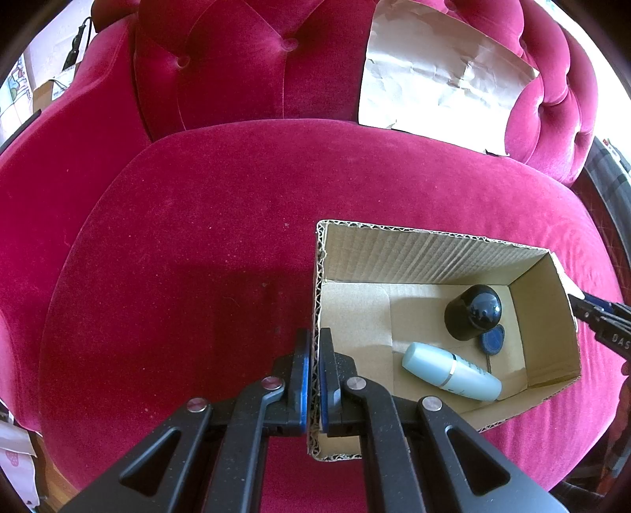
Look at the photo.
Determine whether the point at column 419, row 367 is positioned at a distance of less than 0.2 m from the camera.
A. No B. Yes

B.

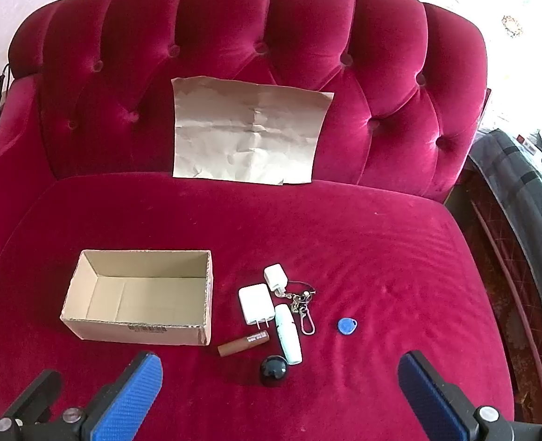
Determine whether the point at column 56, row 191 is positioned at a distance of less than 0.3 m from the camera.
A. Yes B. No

B.

